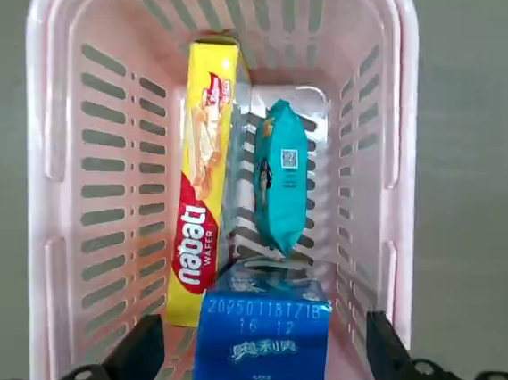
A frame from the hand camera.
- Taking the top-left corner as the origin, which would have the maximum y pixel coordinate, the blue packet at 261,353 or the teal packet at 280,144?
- The blue packet.
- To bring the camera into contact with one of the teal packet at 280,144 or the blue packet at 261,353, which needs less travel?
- The blue packet.
